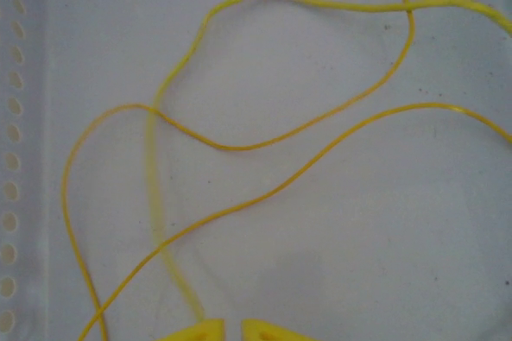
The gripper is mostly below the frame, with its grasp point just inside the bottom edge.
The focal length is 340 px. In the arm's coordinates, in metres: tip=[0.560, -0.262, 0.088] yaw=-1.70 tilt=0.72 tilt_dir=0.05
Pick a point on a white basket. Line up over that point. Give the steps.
White basket: at (380, 256)
Where the gripper would land: (253, 322)
Gap right in the image ≈ 0.054 m
Gap up in the image ≈ 0.026 m
Image right, in the arm's axes = (cos(yaw), sin(yaw)) = (cos(-1.70), sin(-1.70)) = (-0.129, -0.992)
Image up, in the arm's axes = (-sin(yaw), cos(yaw)) = (0.992, -0.129)
Move = gap right × image right + gap up × image up = 0.054 × (-0.129, -0.992) + 0.026 × (0.992, -0.129) = (0.019, -0.057) m
New position = tip + move = (0.560, -0.262) + (0.019, -0.057) = (0.579, -0.319) m
Length of the move = √(0.019² + (-0.057)²) = 0.060 m
Already lined up (within 0.02 m)? 0.060 ≥ 0.02, so no
